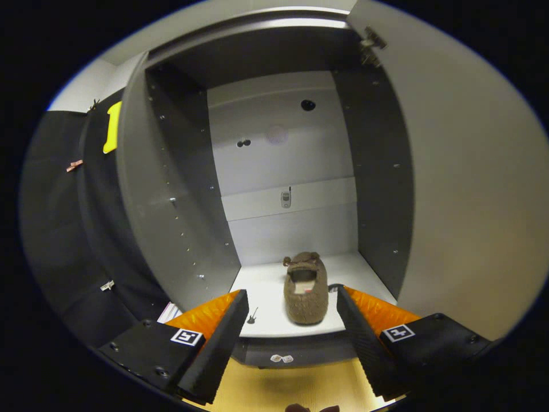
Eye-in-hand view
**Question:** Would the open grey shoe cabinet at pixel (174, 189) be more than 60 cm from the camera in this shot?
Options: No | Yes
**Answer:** No

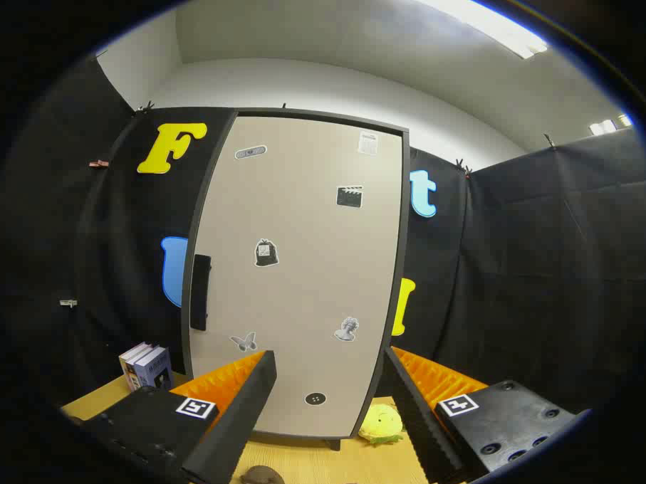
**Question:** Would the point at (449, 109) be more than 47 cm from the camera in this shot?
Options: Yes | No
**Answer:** Yes

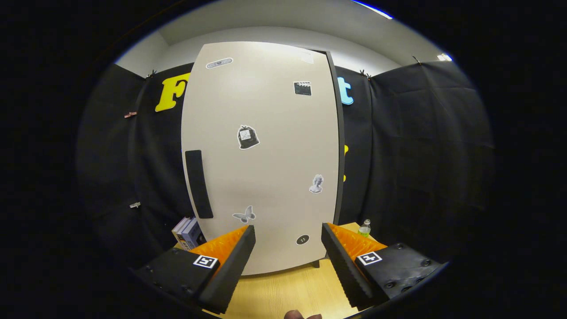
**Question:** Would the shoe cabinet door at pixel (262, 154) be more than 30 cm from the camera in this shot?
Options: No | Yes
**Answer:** No

